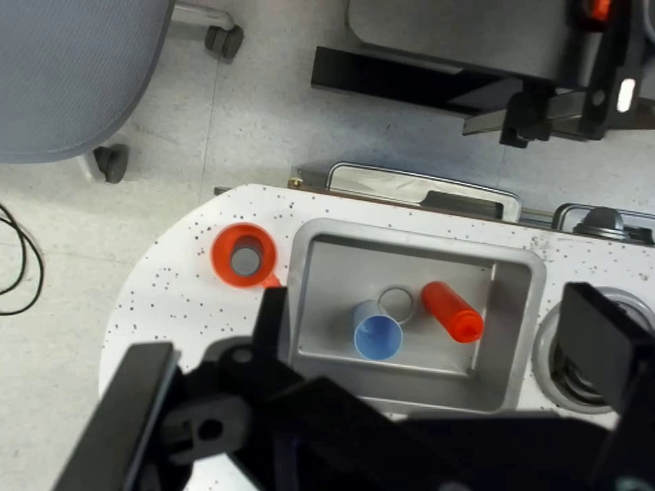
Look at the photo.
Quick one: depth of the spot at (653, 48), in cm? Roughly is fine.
Around 31 cm.
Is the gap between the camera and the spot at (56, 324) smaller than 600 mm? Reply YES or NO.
NO.
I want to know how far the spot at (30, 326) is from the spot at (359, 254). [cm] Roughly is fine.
Around 82 cm.
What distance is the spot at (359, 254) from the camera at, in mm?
Around 542 mm.
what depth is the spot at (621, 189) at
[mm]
Around 1052 mm.
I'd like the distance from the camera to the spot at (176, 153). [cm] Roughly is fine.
Around 99 cm.
